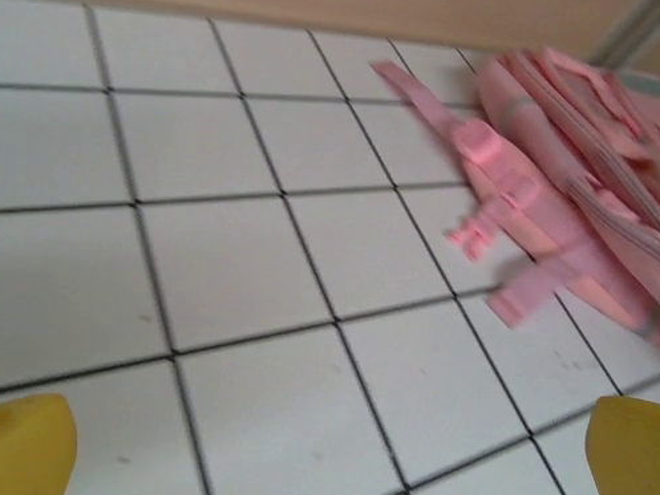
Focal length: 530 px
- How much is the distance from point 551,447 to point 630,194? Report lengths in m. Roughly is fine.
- 0.23m
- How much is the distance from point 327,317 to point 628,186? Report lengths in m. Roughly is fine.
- 0.29m
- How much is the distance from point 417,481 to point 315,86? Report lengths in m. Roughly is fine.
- 0.32m
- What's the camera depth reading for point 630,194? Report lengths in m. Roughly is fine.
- 0.44m
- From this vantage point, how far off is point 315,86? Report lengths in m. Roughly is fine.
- 0.45m
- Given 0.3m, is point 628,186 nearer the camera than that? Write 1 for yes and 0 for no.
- 0
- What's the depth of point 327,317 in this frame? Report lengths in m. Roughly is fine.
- 0.32m
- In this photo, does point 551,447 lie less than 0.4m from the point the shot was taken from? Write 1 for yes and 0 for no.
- 1
